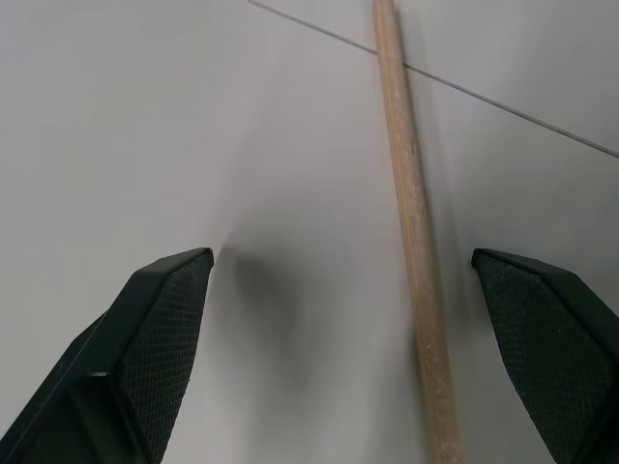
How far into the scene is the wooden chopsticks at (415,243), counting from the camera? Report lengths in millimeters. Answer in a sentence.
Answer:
The wooden chopsticks at (415,243) lies at roughly 101 millimetres from the camera.
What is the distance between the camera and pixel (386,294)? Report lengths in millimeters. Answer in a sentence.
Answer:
The depth of pixel (386,294) is 101 millimetres.
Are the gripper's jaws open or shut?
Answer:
The gripper's jaws are open.
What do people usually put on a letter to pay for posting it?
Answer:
A postage stamp
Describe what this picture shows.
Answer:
A thin wooden stick lies on a plain pale surface with a dark line across it, between two dark gripper fingers.
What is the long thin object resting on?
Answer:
A pale grey surface
